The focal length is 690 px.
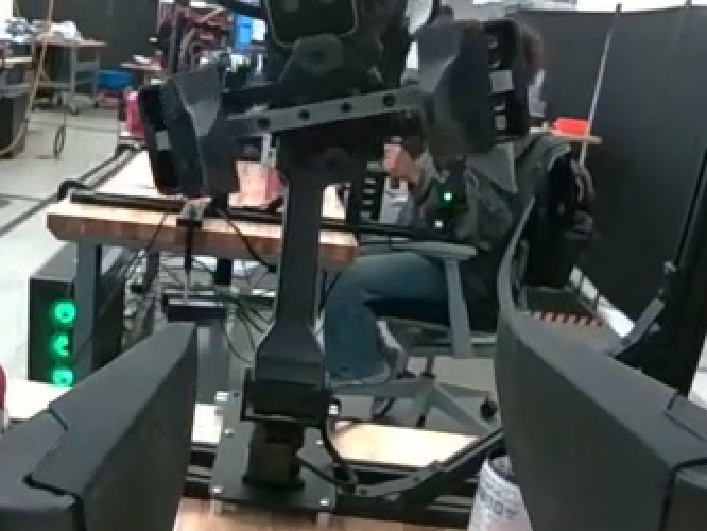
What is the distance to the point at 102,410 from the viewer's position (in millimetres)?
72

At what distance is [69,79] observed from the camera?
5.715 meters

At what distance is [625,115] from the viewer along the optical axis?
12.930ft

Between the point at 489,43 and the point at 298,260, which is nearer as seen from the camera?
the point at 489,43

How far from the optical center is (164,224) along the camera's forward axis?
169.9 cm

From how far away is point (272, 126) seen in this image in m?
0.338

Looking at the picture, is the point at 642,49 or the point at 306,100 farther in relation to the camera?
the point at 642,49

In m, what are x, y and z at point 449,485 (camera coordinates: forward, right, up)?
(0.718, 0.093, -0.221)

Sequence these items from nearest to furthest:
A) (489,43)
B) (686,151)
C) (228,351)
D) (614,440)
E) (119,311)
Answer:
(614,440)
(489,43)
(119,311)
(228,351)
(686,151)

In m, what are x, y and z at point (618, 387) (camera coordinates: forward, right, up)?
(0.083, 0.030, -0.014)

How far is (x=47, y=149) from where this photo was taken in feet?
18.456

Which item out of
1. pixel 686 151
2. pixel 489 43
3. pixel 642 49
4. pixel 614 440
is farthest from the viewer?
pixel 642 49

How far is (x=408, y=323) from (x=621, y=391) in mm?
2051

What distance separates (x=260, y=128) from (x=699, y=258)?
47.9 cm

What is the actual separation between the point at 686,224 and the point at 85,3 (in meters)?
5.741

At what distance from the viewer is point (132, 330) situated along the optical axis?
2.599m

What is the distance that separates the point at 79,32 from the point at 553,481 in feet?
20.139

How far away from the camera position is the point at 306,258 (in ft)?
2.287

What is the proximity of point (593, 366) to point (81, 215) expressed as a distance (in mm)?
1731

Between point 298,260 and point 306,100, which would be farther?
point 298,260

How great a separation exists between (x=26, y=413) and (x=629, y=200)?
3599mm

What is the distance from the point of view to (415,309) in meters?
2.117

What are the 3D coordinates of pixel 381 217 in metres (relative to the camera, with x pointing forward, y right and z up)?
(2.086, 0.075, 0.145)
